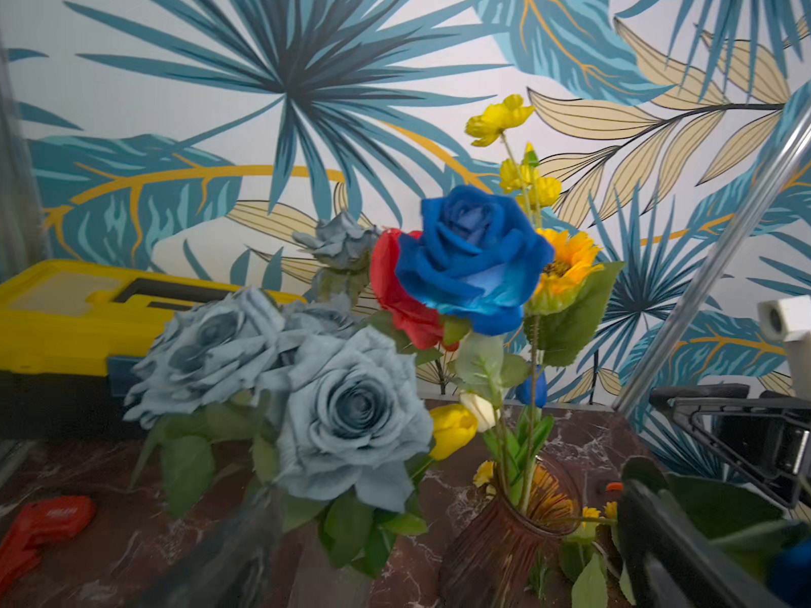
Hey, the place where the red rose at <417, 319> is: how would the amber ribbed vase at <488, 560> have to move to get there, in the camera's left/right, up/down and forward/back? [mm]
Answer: 64 left / 253 up / 142 back
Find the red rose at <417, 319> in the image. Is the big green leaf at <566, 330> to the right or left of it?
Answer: right
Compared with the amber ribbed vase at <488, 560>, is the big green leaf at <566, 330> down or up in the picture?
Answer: up
